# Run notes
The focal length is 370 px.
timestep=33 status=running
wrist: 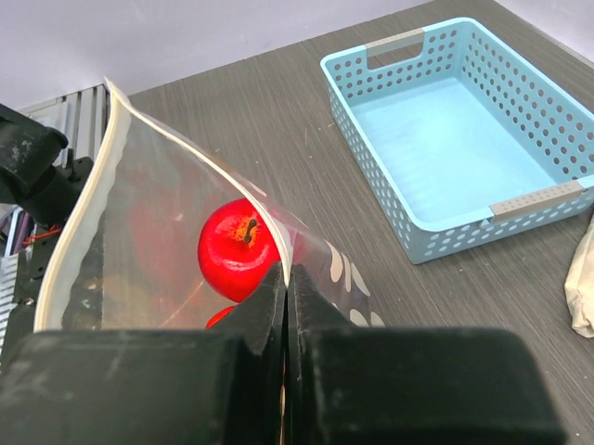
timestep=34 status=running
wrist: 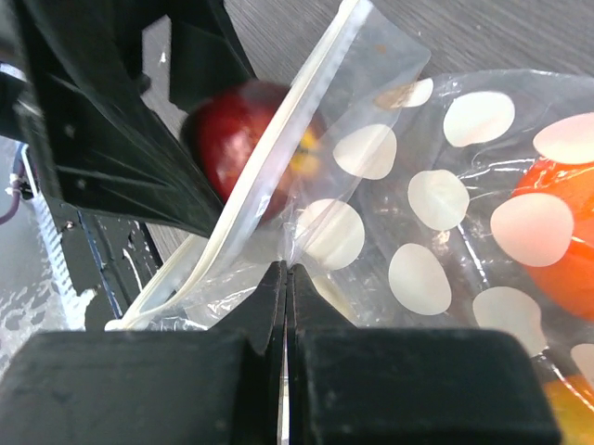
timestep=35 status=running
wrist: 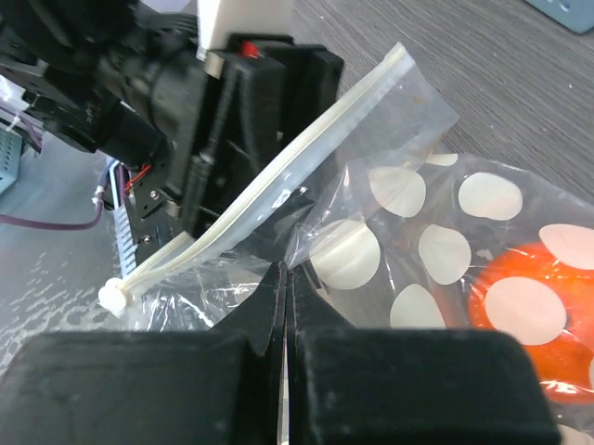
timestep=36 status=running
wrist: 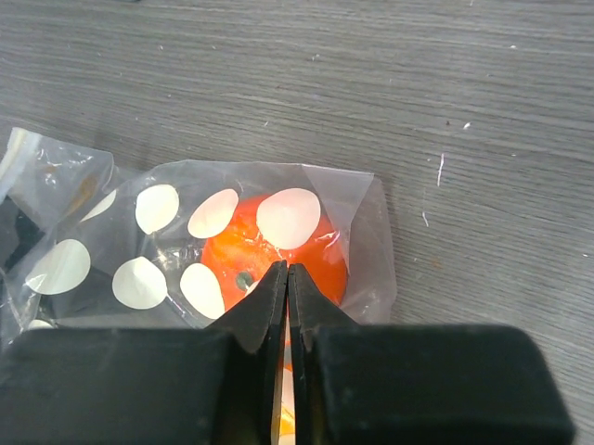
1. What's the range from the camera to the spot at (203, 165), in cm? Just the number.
24
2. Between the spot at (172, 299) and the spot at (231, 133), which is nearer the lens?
spot at (172, 299)
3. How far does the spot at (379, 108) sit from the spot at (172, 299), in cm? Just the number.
15
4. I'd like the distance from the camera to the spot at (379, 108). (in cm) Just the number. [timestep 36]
20
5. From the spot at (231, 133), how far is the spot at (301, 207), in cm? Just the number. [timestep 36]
10
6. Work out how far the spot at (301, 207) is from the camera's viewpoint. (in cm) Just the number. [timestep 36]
17
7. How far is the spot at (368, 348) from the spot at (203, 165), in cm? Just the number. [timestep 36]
23
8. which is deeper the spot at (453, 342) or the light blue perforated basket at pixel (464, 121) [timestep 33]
light blue perforated basket at pixel (464, 121)
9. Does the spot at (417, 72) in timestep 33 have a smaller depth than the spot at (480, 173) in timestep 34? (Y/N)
N.
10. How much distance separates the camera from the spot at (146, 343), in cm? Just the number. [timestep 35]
3
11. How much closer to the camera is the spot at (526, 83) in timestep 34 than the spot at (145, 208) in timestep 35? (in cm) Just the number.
25
